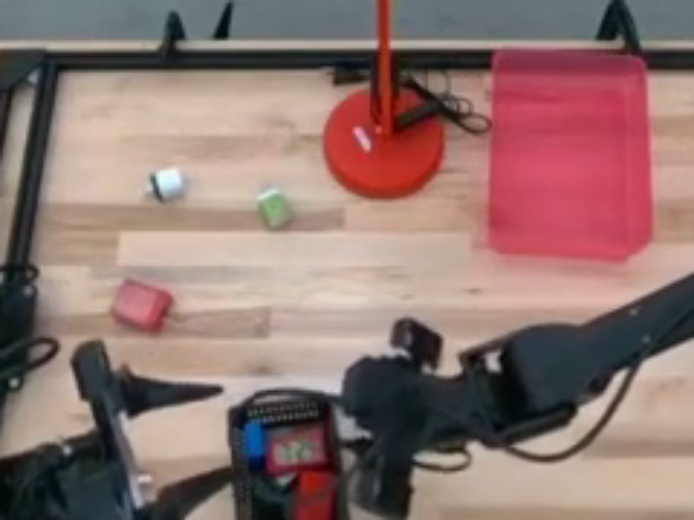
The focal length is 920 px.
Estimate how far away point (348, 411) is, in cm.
78.3
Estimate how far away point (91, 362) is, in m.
0.64
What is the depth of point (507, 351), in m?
0.73
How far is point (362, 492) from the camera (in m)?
0.79
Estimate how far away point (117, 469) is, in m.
0.66
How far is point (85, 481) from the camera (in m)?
0.59
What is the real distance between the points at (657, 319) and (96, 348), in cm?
40.6
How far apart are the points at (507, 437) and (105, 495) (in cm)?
30.1
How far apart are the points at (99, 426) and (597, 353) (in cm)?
37.3
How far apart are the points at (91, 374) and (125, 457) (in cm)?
7.7
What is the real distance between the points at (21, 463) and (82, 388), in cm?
7.2
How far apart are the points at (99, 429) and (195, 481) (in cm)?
8.4
